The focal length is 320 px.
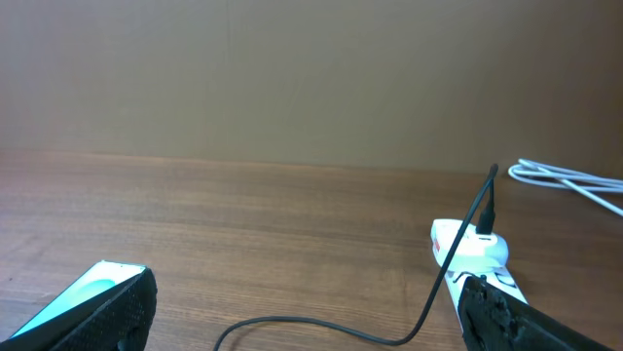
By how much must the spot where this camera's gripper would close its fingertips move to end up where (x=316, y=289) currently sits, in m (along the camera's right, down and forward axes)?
(0.010, 0.089, 0.248)

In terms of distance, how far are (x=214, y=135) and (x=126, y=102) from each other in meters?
0.189

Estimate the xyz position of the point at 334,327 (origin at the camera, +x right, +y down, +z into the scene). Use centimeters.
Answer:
(2.5, 14.4, 29.8)

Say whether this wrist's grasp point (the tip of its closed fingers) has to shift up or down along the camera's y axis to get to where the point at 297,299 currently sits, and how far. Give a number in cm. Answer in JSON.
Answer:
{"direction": "down", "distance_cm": 9.6}

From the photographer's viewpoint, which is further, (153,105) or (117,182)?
(153,105)

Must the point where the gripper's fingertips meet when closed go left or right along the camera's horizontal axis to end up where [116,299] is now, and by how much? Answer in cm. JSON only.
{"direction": "left", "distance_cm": 4.6}

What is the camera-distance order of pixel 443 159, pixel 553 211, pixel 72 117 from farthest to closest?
pixel 72 117 → pixel 443 159 → pixel 553 211

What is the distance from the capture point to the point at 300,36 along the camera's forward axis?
543mm

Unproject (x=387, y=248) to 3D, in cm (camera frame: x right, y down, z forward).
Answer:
(10.3, 9.5, 40.9)

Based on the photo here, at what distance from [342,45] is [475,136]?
11.69 inches

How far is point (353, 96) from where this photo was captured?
22.71 inches

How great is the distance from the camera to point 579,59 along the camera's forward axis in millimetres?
511

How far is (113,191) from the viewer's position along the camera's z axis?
53.7 centimetres

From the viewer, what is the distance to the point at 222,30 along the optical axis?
1.814 ft

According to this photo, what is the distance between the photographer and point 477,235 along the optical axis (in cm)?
33.6

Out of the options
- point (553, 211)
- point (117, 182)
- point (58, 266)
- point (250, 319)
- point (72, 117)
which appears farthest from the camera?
point (72, 117)

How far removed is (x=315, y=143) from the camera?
2.049ft

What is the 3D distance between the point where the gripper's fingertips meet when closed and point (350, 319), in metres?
0.242

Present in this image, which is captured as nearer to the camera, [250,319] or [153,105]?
[250,319]

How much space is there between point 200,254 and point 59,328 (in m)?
0.349

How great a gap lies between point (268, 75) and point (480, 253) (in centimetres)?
44.4

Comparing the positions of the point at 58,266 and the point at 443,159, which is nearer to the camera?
the point at 58,266

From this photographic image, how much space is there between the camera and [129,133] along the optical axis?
660mm

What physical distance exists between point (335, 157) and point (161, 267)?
37.6 cm

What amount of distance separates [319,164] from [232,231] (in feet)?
0.861

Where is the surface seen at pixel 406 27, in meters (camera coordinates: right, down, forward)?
(0.162, -0.243, 0.519)

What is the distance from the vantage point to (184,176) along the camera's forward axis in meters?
0.591
